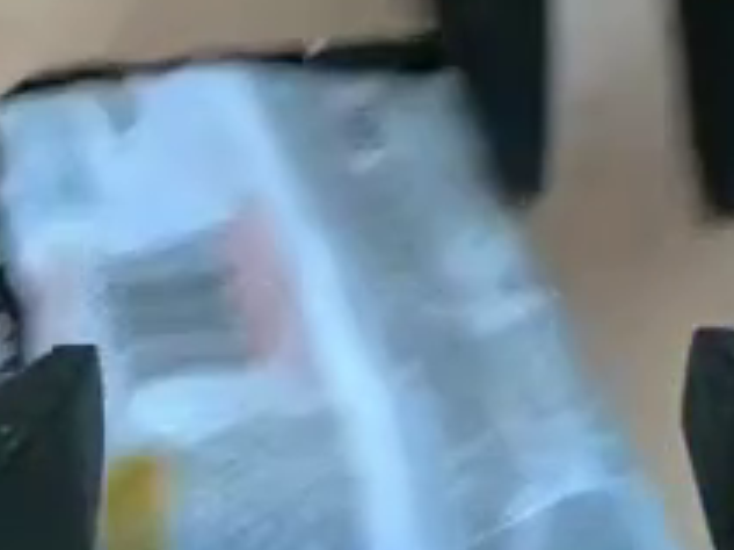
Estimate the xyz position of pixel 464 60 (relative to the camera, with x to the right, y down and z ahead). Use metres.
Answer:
(0.018, -0.041, 0.217)

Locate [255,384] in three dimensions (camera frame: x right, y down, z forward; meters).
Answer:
(-0.018, 0.017, 0.182)

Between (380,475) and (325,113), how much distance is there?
0.245 ft

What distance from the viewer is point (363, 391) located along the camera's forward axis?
0.610ft

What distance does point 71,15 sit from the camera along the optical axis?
0.265m

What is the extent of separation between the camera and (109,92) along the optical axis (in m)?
0.211

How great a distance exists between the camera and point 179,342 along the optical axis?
7.22 inches

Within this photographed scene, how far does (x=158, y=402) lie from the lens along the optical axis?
17.7cm

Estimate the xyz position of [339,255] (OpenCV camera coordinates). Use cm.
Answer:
(-0.6, -0.4, 20.0)

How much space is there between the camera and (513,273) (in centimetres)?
21.2

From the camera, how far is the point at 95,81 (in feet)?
0.702

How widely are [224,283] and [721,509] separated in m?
0.107

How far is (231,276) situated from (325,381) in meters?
0.024

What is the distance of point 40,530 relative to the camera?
8.6 centimetres

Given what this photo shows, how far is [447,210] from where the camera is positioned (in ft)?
0.704
